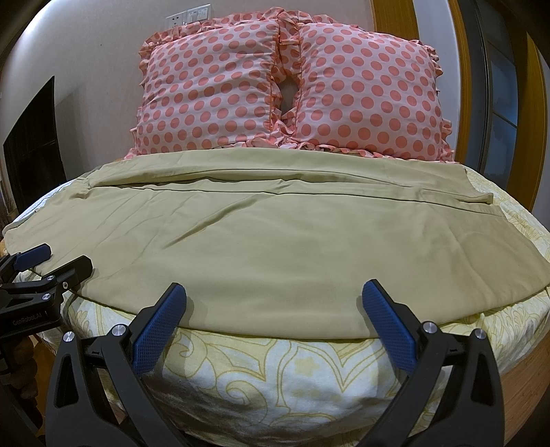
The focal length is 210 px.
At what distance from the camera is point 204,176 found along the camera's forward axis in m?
0.27

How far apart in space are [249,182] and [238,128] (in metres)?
0.26

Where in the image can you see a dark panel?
[31, 138]

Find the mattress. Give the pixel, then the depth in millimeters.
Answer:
(275, 371), 83 millimeters

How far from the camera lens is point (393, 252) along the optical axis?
0.14 m

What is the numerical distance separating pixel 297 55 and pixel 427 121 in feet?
1.18

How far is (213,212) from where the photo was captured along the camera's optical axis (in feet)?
0.64

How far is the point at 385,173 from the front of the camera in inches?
11.02

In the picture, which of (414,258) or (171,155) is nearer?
(414,258)

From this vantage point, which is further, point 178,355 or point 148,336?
point 178,355

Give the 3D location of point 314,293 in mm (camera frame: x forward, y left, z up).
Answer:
(118, -24, -40)

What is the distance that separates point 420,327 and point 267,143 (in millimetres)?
421

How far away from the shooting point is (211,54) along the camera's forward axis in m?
0.40

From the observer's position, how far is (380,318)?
0.08 meters

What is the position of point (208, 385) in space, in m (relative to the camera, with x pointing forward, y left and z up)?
(0.077, 0.031, -0.077)

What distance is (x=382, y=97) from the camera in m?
0.35

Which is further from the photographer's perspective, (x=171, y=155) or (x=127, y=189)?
(x=171, y=155)

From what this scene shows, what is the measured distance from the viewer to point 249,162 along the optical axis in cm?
29.2
